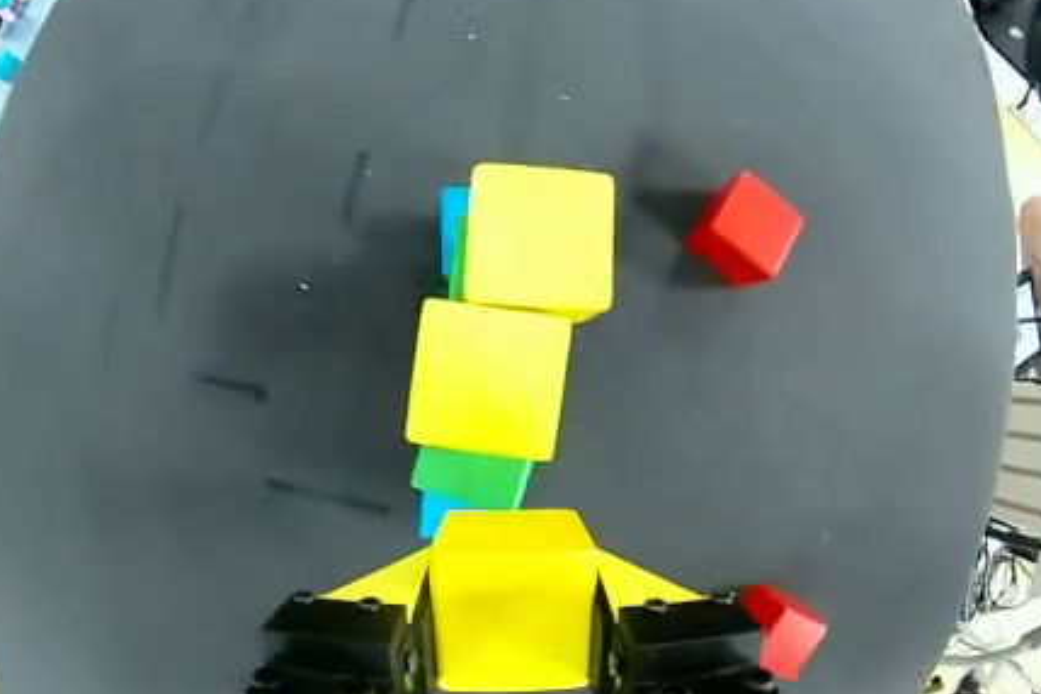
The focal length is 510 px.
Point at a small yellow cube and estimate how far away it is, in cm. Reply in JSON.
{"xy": [491, 365], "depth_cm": 10.3}
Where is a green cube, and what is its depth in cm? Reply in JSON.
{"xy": [484, 484], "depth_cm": 13.1}
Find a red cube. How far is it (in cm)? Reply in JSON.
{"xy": [743, 236], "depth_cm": 16.5}
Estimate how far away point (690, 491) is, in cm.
19.5
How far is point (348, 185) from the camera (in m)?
0.191
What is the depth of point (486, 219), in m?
0.103
